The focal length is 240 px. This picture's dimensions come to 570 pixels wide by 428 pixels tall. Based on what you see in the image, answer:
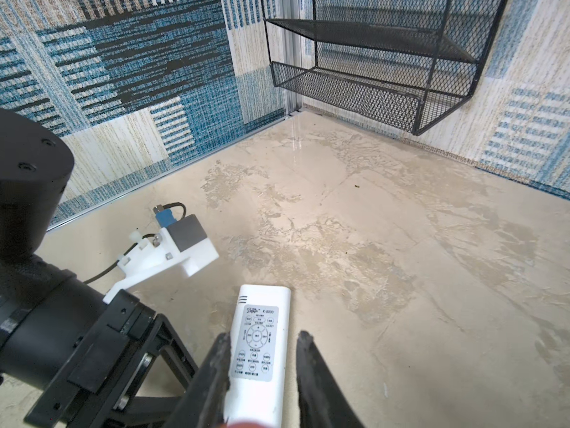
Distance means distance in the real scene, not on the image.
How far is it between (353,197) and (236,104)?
0.39 m

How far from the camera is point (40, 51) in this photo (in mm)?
342

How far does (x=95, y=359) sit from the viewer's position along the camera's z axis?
11.8 cm

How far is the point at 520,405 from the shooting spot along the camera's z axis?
19.3 centimetres

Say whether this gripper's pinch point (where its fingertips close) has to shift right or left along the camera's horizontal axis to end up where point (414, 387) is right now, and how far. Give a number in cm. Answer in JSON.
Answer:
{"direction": "right", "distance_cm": 11.2}

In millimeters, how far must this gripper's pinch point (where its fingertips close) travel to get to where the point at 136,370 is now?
93

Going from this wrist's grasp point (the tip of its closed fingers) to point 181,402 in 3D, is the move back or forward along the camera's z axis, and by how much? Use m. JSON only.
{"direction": "back", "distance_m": 0.034}

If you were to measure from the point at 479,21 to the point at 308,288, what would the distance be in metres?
0.38

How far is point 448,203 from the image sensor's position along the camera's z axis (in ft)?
1.12

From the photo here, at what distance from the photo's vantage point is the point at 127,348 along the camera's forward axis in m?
0.14

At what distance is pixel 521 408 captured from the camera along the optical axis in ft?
0.63

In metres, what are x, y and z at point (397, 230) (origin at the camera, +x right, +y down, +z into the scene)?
(0.139, 0.019, 0.315)

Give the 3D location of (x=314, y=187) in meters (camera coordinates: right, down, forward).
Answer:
(0.045, -0.040, 0.392)

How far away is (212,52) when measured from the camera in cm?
50.0

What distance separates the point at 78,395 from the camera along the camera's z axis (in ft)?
0.37

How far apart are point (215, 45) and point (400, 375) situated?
595 millimetres

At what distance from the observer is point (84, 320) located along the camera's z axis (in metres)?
0.14

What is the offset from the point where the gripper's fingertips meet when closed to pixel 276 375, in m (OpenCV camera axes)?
(0.007, -0.005, -0.023)

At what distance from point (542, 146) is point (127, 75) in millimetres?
659

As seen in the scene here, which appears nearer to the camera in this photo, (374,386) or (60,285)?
(60,285)

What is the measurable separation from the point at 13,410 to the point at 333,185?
433 mm

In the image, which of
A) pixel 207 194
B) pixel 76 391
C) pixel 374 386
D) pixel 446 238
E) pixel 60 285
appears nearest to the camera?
pixel 76 391

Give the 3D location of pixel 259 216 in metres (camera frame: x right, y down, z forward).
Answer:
(-0.040, 0.003, 0.355)

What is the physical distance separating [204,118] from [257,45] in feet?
0.66

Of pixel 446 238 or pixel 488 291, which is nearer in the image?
pixel 488 291

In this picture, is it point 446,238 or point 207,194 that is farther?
point 207,194

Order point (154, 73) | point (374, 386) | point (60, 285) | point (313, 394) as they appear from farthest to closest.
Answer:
point (154, 73) → point (374, 386) → point (60, 285) → point (313, 394)
